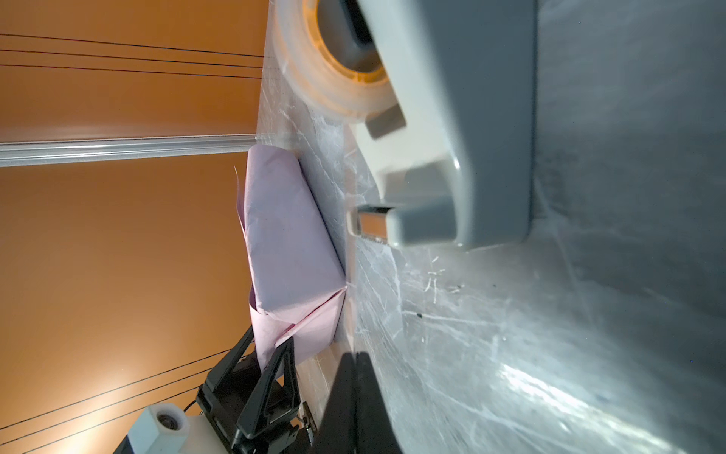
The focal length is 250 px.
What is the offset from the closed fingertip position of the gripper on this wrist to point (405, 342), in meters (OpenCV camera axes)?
(0.033, 0.023, 0.068)

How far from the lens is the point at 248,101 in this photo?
25.73 inches

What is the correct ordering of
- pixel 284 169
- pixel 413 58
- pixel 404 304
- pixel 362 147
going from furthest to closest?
pixel 284 169
pixel 404 304
pixel 362 147
pixel 413 58

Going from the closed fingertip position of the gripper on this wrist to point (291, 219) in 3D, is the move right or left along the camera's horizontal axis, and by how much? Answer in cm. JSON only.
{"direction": "left", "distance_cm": 6.5}

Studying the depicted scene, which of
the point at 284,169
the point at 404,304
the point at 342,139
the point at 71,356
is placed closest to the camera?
the point at 404,304

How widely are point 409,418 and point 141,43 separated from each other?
0.61 m

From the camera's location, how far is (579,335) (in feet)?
0.24

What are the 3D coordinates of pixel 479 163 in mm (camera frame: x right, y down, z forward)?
(34, -14, 70)

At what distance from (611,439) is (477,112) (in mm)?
92

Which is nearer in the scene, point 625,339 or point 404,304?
point 625,339

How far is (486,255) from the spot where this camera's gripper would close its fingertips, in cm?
6.4

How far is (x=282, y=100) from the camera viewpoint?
386 mm

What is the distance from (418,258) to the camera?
0.449 ft

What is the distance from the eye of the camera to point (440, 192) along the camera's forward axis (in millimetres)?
77

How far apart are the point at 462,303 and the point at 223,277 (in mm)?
861

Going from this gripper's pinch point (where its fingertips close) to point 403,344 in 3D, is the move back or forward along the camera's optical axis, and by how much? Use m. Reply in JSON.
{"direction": "forward", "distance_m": 0.071}

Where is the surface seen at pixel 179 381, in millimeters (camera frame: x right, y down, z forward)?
(-525, 456, 763)

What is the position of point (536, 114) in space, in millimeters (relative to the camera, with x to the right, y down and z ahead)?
(53, -29, 74)

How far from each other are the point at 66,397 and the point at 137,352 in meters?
0.17

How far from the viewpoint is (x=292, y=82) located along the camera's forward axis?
0.258 ft

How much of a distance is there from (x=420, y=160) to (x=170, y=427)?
11.04 inches

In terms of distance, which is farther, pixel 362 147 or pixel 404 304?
pixel 404 304

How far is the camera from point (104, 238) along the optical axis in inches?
28.06

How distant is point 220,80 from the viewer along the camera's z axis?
54.8cm

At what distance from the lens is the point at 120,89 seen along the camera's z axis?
20.43 inches

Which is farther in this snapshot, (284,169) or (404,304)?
(284,169)

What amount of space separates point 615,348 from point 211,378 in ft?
1.05
